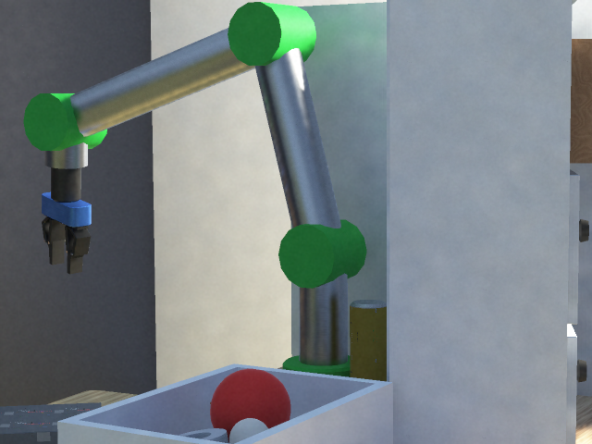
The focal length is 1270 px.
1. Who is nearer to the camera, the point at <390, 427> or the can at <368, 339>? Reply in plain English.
Comparing how far the point at <390, 427> and the can at <368, 339> are from the camera, the nearer is the point at <390, 427>.
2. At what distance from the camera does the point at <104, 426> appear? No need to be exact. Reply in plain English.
In this image, the depth of the point at <104, 426> is roughly 4 feet.
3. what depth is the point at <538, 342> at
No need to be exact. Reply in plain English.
The distance from the camera to the point at <538, 342> comes out to 4 feet.
